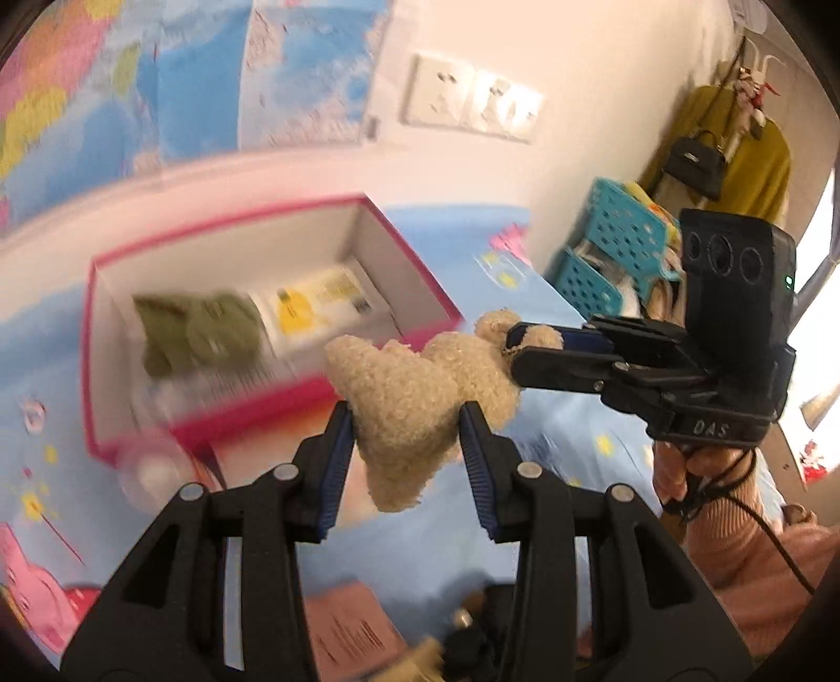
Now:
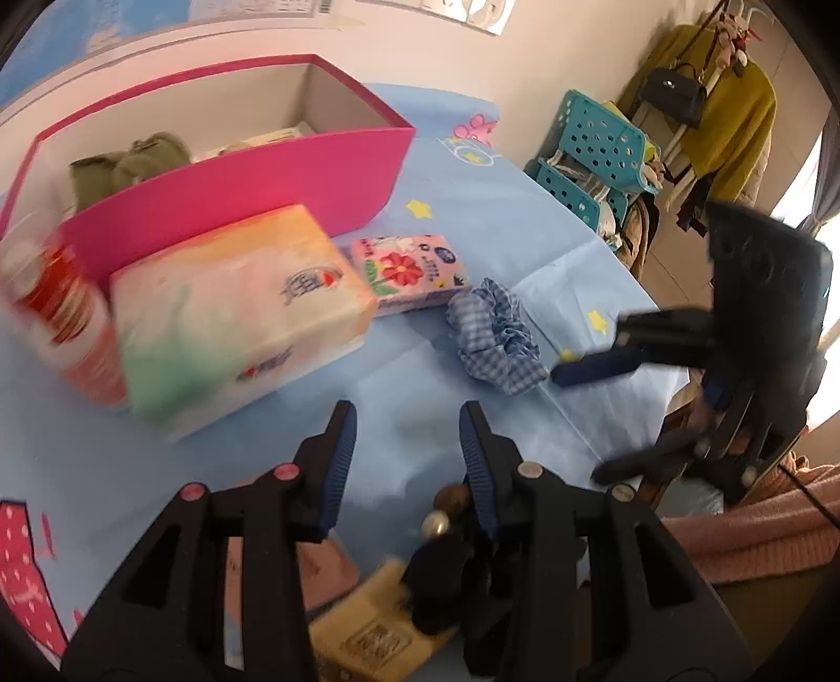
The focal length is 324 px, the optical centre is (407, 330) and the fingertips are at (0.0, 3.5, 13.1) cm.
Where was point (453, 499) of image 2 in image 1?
[475, 604]
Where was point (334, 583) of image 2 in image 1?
[390, 652]
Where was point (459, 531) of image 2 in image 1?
[478, 626]
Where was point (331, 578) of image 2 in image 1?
[389, 650]
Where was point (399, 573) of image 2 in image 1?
[436, 648]
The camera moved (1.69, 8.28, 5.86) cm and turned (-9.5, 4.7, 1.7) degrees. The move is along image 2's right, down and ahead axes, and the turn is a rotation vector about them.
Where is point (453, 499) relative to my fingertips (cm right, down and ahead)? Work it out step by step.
Match in image 1: (475, 604)
Lens distortion: too large to triangulate
Depth ≈ 14.2 cm
Right of the camera ≈ 2.3 cm
Down from the camera ≈ 8.3 cm
From the fingertips = (right, down, depth) - fingertips = (2.3, 8.3, 14.2) - (0.0, 3.5, 13.1) = (2.3, 4.8, 1.1) cm
Between the fingers? no
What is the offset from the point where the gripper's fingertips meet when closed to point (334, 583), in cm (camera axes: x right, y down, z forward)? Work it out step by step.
Match in image 1: (390, 652)
Lens distortion: too large to triangulate
Depth ≈ 11.1 cm
Right of the camera ≈ -3.3 cm
Down from the camera ≈ 11.5 cm
From the fingertips = (right, down, depth) - fingertips = (-3.3, 11.5, 11.1) - (0.0, 3.5, 13.1) = (-3.3, 8.0, -2.0) cm
Between the fingers? no
